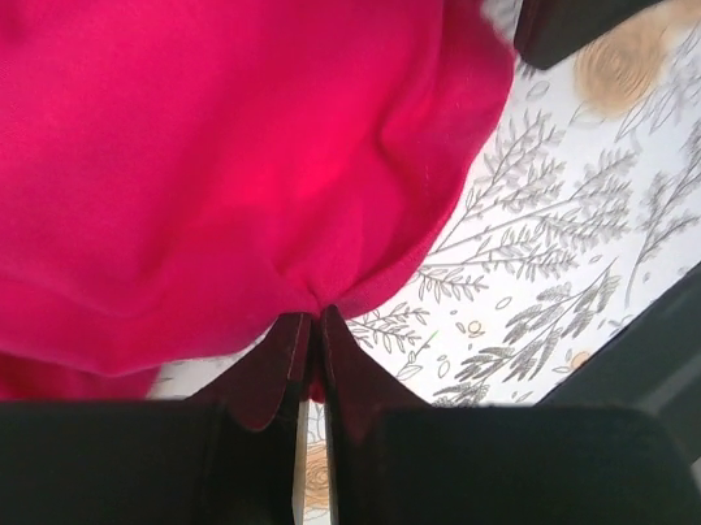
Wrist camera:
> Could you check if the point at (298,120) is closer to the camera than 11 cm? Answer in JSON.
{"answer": false}
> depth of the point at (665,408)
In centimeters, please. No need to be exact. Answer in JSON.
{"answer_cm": 29}
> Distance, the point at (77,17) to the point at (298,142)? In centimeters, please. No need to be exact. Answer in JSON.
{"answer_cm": 7}
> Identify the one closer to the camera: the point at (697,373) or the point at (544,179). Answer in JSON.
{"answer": "point at (544,179)"}
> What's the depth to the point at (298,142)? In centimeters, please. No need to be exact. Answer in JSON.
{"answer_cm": 16}
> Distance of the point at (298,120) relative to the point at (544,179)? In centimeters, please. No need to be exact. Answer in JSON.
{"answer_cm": 11}
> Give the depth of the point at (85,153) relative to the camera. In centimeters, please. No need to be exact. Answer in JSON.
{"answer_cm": 14}
